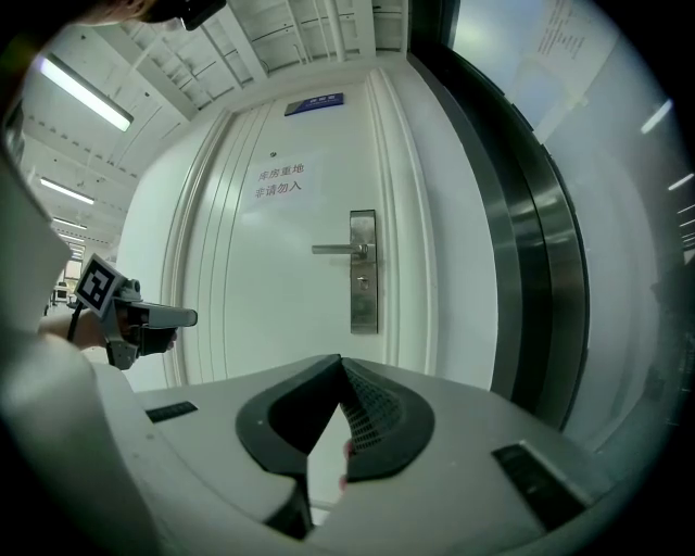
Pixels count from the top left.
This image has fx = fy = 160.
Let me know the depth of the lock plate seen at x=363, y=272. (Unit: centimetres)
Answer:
42.8 cm
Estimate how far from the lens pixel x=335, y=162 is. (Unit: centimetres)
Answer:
49.8 cm
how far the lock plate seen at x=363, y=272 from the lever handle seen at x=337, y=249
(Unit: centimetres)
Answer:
9.6 cm
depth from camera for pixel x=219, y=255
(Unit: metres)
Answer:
0.510 m
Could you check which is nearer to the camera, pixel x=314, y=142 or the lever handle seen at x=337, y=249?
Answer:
the lever handle seen at x=337, y=249
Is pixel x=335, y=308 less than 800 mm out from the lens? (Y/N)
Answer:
Y
